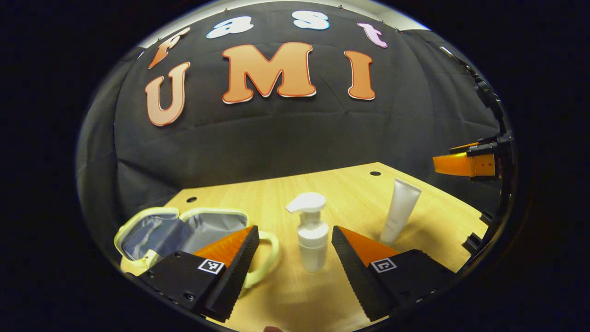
Operator: Is the suitcase at (185,230) farther from the camera than the upright pump bottle at (312,233)?
Robot: Yes
Operator: Is the surface at (402,239) farther from the camera than the surface at (252,234)?
Robot: Yes
Operator: Is the surface at (280,65) farther from the camera than the surface at (366,145)?
Robot: No
